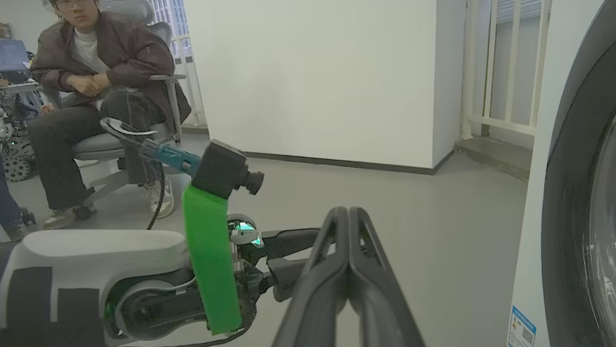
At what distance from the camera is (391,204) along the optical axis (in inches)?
48.53

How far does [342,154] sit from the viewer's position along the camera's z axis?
1.826 meters

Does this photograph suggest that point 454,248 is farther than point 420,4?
No

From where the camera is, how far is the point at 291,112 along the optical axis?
6.306 feet

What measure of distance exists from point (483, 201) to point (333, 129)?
0.888 metres

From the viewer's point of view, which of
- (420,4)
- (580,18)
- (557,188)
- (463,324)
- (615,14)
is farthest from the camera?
(420,4)

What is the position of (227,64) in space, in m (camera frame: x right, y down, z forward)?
(-0.500, -0.680, 2.041)

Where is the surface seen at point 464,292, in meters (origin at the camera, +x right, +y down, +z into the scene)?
(0.382, 0.292, 0.759)

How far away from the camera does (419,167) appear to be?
1.552 metres

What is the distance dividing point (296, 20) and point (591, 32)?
5.159 feet

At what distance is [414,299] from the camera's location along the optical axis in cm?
76.6

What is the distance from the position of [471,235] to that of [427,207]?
227 mm

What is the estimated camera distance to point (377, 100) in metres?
1.599

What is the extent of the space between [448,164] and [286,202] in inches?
32.21

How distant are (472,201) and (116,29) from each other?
1658 millimetres

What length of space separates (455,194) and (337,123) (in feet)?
2.536

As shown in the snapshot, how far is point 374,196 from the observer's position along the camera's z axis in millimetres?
1306

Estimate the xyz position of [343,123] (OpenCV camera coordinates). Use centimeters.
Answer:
(19.4, -27.3, 174.7)

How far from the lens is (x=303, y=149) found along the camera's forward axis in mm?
1957

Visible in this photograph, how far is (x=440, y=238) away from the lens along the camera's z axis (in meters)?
0.976

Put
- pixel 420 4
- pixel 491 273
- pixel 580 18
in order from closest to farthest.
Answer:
pixel 580 18
pixel 491 273
pixel 420 4

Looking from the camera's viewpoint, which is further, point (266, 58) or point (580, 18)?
point (266, 58)

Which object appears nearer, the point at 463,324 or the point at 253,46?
the point at 463,324
